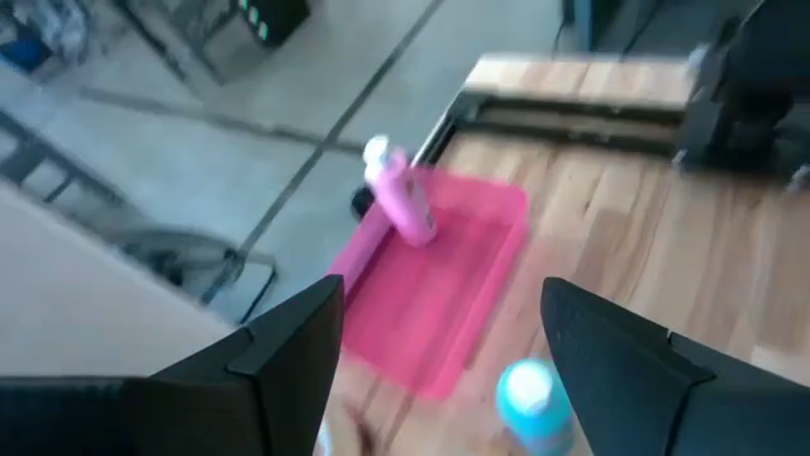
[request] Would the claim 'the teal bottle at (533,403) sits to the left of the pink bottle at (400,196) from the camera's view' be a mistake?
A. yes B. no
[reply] A
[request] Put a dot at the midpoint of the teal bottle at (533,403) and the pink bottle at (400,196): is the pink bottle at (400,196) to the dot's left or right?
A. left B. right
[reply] A
